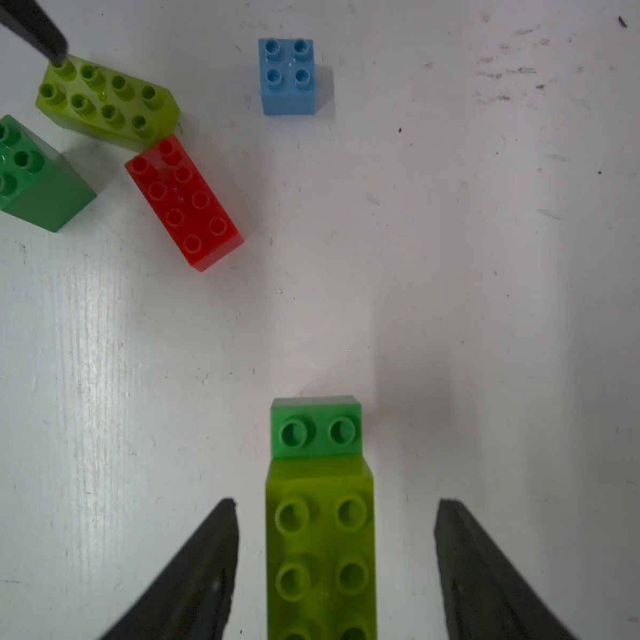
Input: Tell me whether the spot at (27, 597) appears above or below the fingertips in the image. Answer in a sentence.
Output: In the image, the spot at (27, 597) is below the fingertips.
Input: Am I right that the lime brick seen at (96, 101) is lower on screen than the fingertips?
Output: No.
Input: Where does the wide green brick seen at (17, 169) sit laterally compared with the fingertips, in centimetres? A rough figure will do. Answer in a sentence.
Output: The left-right offset of the wide green brick seen at (17, 169) with respect to the end effector is 15 cm left.
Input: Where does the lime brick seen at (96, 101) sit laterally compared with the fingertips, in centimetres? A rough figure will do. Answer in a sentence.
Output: The left-right offset of the lime brick seen at (96, 101) with respect to the end effector is 13 cm left.
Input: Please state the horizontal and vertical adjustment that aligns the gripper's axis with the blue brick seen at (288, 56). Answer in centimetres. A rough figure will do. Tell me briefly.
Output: Shift 3 cm left and 12 cm up.
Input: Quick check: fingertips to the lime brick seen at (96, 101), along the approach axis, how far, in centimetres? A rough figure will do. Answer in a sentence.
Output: Looking down the gripper's axis, the fingertips are behind the lime brick seen at (96, 101) by 16 cm.
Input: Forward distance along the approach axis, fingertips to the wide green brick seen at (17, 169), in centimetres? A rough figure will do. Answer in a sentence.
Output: Along where the gripper points, the separation between its tips and the wide green brick seen at (17, 169) is 12 cm.
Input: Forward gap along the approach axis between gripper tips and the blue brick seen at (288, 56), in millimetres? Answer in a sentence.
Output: Along the tool axis, the blue brick seen at (288, 56) sits beyond the tool tip by 186 mm.
